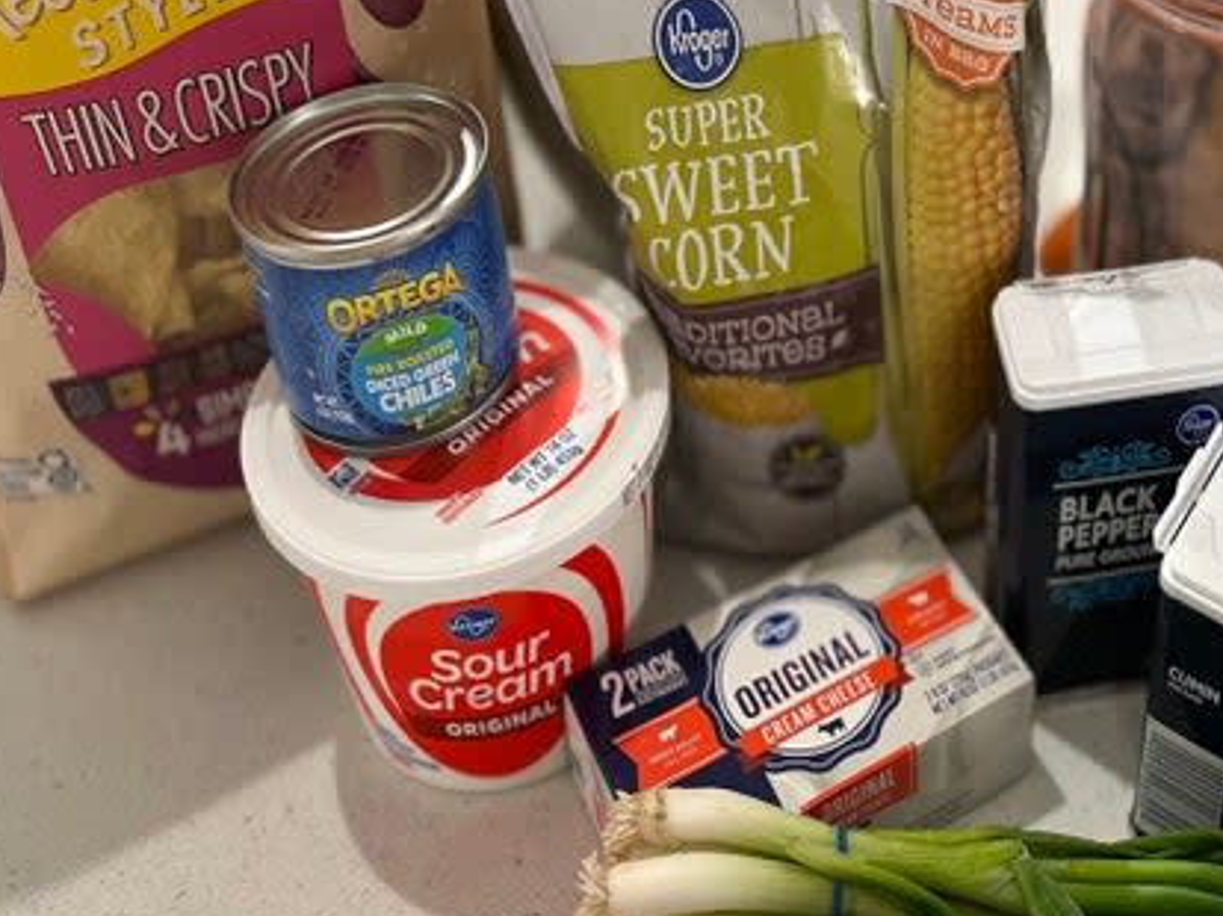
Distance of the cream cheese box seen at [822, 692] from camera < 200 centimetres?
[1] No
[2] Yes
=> 2
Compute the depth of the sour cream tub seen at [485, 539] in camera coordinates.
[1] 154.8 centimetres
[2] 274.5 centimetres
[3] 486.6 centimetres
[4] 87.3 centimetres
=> 4
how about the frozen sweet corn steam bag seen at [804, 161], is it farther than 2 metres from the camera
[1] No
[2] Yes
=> 1
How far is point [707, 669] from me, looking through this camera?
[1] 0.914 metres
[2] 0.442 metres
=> 1
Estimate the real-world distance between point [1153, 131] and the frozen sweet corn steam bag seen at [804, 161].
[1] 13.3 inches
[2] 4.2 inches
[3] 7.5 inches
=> 2
